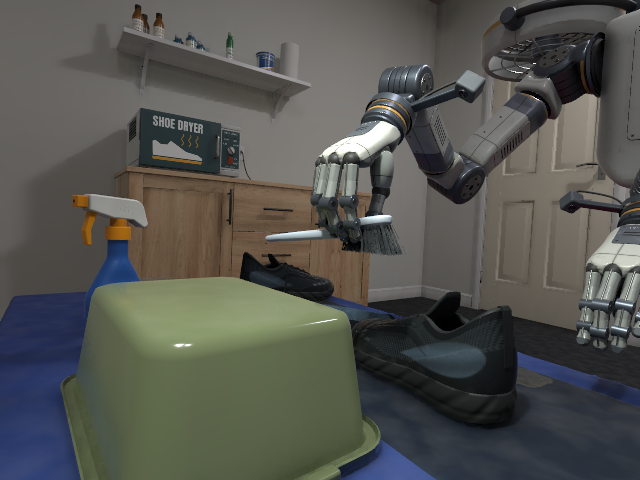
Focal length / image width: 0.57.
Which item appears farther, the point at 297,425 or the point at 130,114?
the point at 130,114

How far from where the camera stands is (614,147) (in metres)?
0.604

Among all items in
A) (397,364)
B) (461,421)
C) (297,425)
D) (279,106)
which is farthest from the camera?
(279,106)

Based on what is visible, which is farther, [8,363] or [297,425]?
[8,363]

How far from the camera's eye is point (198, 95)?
6.854ft

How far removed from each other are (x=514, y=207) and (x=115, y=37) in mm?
2626

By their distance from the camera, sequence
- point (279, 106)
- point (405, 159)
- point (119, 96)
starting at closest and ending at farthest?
point (119, 96) < point (279, 106) < point (405, 159)

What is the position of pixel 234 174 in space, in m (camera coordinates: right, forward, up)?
(-0.422, 1.842, 0.323)

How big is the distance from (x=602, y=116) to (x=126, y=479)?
2.647ft

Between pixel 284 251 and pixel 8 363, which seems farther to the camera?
pixel 284 251

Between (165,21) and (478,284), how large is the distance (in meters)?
2.653

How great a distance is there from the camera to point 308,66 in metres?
2.488

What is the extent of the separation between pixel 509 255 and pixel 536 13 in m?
2.164

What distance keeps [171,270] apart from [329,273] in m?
0.889

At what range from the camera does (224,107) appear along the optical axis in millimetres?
2178

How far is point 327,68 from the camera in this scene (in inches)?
101.43

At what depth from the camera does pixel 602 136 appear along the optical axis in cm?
63.1

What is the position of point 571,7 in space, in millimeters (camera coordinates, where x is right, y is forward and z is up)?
(506, 752, 468)

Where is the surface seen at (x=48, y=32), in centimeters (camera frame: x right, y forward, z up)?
(-123.0, 169.1, 94.0)

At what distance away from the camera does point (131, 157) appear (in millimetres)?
1738

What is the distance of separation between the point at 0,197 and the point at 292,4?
6.407 ft

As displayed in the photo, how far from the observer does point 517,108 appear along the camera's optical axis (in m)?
0.686

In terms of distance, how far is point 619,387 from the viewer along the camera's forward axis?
1.623ft
